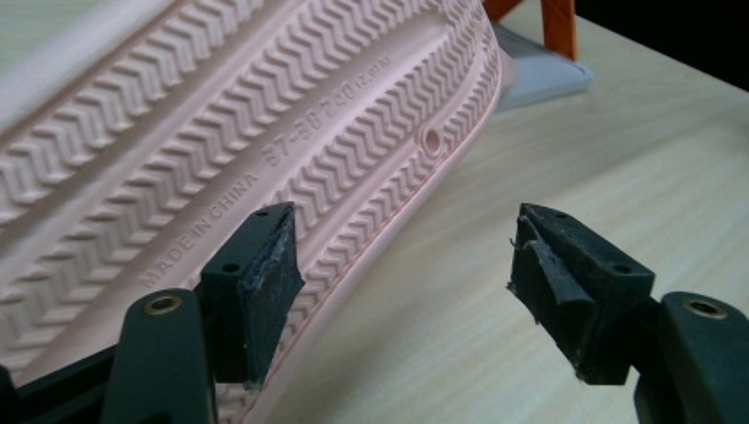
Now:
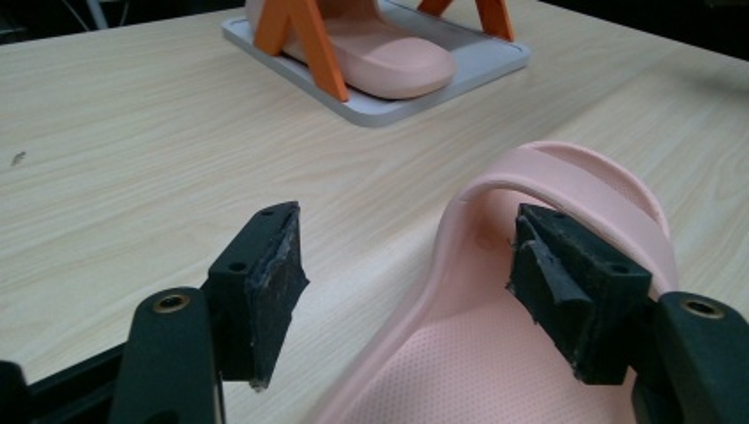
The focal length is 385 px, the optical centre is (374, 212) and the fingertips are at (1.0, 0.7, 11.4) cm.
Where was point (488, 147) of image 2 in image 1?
[541, 172]
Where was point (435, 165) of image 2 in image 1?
[482, 181]
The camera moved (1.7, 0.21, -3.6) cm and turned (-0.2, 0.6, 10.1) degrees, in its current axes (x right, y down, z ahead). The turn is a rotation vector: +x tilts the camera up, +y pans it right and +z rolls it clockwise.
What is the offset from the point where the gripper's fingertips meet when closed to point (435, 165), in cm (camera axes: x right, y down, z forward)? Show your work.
Same point in image 1: (482, 181)
Lens distortion: small
Corrected for the turn = (482, 181) rotated by (0.2, -0.6, -10.1) degrees = (471, 162)
Shift in x = 471 - 435 = 36 px
Pixels from centre = 471 - 374 = 97 px
Depth = (focal length · move right - pixels from centre · move ahead) / shift = (385 · 1.7 - 97 · (-3.6)) / 36 = (654.5 - (-349.2)) / 36 = 1003.7 / 36 = 27.9 cm
Right of the camera = (x - centre x) · depth / focal length = (435 - 374) · 27.9 / 385 = 4.4 cm
Down from the camera = (y - centre y) · depth / focal length = (165 - 212) · 27.9 / 385 = -3.4 cm
From the fingertips = (right, down, depth) - fingertips = (4.4, -3.4, 27.9) - (1.0, 0.7, 11.4) = (3.4, -4.1, 16.5) cm
Between the fingers? no
